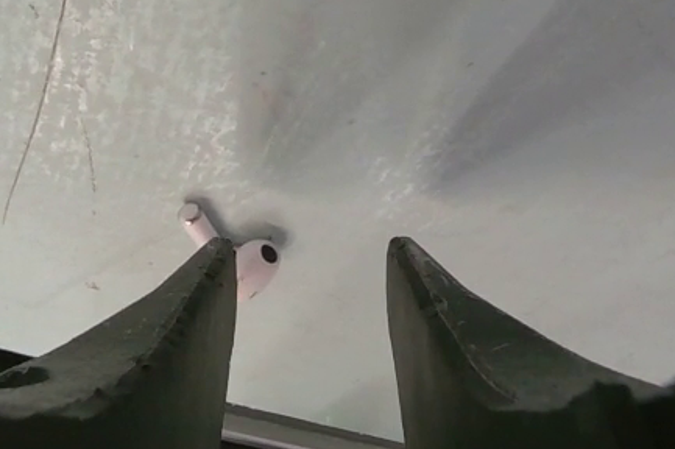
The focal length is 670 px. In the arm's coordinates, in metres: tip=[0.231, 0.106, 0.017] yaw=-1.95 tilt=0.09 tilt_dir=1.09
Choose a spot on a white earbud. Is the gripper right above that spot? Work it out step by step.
White earbud: at (257, 253)
Where the gripper would land: (313, 194)
Error right in the picture ≈ -0.015 m
Error up in the picture ≈ -0.022 m
Picture right, in the arm's axes = (cos(yaw), sin(yaw)) = (cos(-1.95), sin(-1.95)) = (-0.370, -0.929)
Picture up, in the arm's axes = (-sin(yaw), cos(yaw)) = (0.929, -0.370)
Move = error right · picture right + error up · picture up = -0.015 · (-0.370, -0.929) + (-0.022) · (0.929, -0.370) = (-0.015, 0.022) m
Goal = tip + move = (0.231, 0.106) + (-0.015, 0.022) = (0.216, 0.128) m
Length of the move = √((-0.015)² + 0.022²) = 0.027 m
Lined up (within 0.02 m)? 0.027 ≥ 0.02, so no
